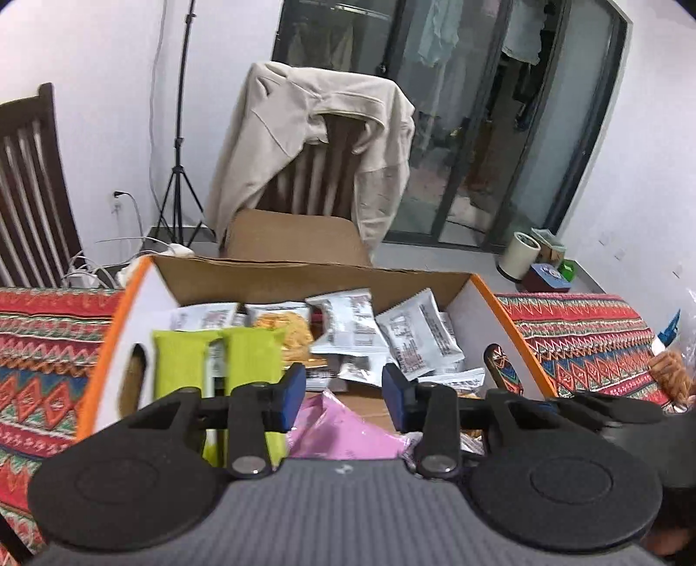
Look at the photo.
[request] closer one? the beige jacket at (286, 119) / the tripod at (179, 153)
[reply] beige jacket
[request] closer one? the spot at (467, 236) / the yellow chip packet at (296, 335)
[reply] yellow chip packet at (296, 335)
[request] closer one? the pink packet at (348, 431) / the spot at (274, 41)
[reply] pink packet at (348, 431)
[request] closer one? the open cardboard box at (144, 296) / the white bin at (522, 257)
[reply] open cardboard box
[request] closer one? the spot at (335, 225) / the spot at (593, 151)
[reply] spot at (335, 225)
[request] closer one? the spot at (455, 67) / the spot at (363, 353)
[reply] spot at (363, 353)
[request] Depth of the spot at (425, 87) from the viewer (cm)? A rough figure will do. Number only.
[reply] 148
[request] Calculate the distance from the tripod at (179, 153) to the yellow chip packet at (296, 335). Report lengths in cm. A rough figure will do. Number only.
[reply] 132
